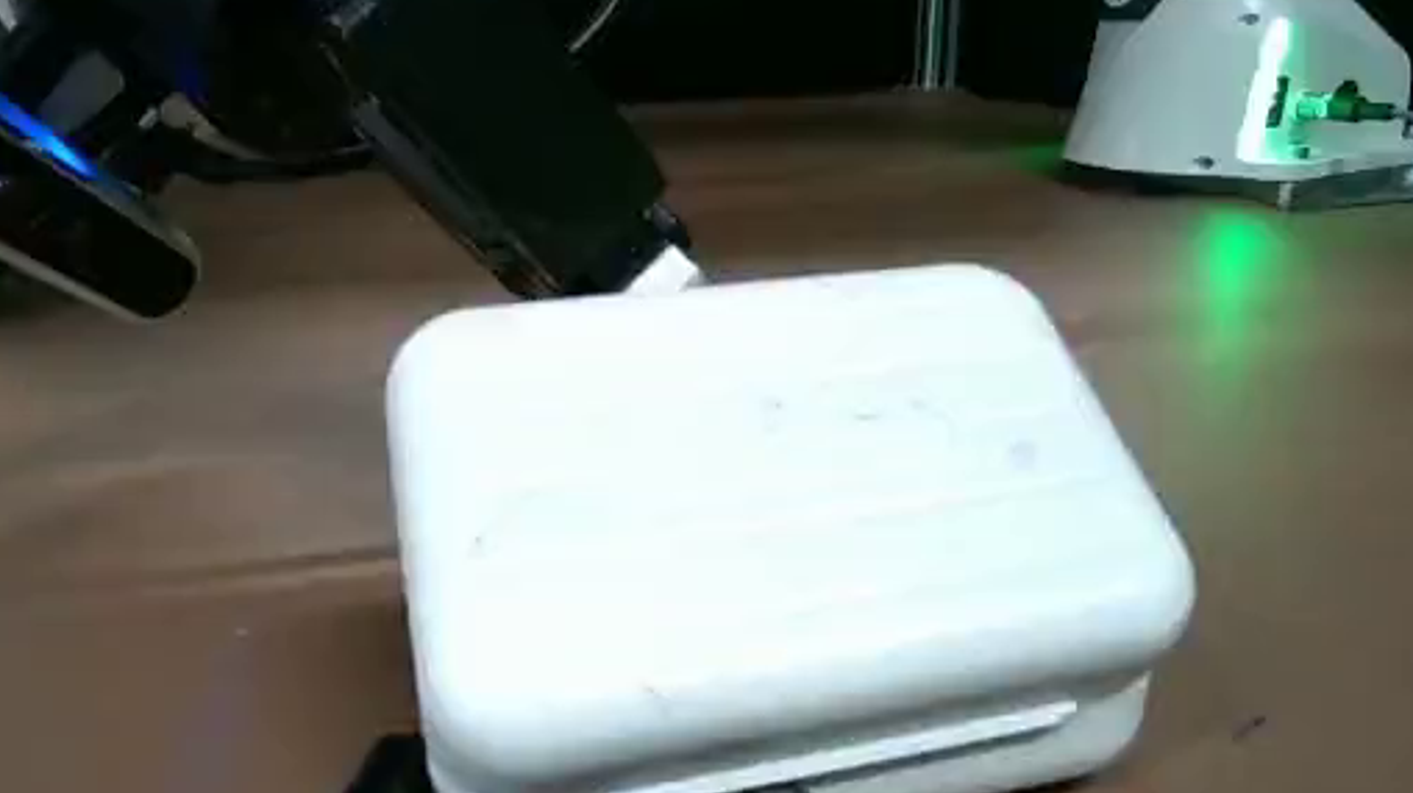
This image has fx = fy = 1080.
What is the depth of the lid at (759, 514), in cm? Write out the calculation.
True size ≈ 10.7 cm
Opposite edges: (403, 567), (1130, 461)
Size in pixels = √((1130 − 403)² + (567 − 461)²) = 735 px
Depth = focal length × true size / size in pixels = 1080 × 10.7 / 735 = 15.7 cm
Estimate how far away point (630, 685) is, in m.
0.133
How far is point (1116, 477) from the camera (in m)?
0.159
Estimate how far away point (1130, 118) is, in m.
0.630
